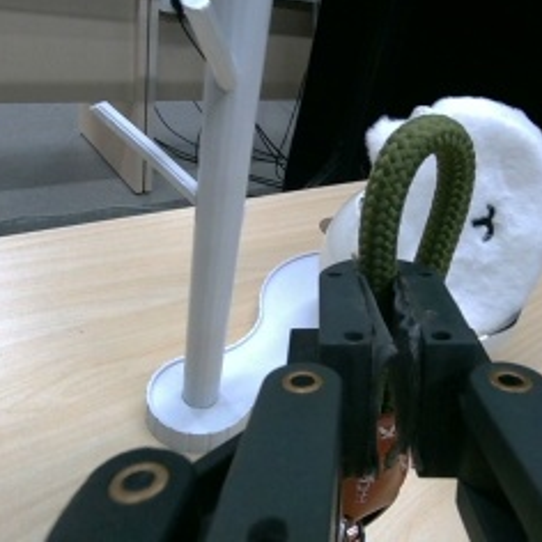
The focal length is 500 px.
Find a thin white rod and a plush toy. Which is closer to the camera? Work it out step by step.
Thin white rod: pixel (205, 357), depth ≈ 25.3 cm
Plush toy: pixel (508, 226), depth ≈ 30.2 cm
Compare the depths: 25.3 < 30.2
Answer: thin white rod
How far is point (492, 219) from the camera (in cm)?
30.5
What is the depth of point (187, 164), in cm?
184.3
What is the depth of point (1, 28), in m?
1.22
